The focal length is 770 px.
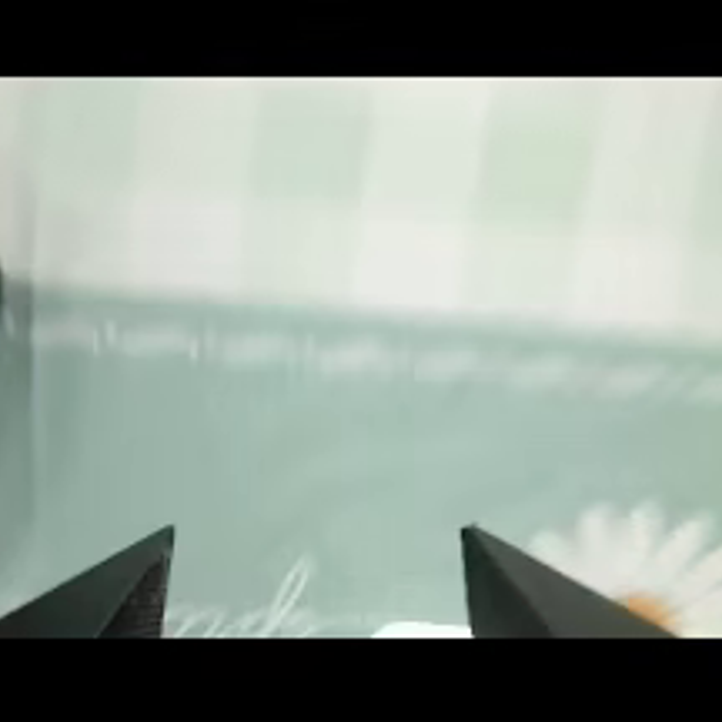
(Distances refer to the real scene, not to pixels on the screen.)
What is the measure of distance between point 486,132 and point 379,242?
0.054 meters

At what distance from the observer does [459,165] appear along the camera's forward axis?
0.922ft

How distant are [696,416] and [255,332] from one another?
0.566 feet

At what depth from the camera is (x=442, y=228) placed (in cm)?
28.3

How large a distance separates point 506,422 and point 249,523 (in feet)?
0.349

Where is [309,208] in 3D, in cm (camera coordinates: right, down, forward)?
(-1.9, -5.4, 27.6)

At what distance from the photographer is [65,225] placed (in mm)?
264

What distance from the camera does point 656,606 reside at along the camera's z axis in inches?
12.40

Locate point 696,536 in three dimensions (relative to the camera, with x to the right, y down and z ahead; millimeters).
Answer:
(133, 70, 312)

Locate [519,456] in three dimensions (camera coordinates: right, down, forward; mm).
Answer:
(61, 37, 299)

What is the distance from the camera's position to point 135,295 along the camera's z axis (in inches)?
10.69

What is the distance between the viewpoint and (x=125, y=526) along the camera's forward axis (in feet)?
0.941

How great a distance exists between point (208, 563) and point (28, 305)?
11.8 cm

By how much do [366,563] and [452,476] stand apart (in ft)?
0.160

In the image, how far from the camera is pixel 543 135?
0.932ft

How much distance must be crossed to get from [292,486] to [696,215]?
181 mm

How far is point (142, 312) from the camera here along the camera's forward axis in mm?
273

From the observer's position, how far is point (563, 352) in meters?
0.295
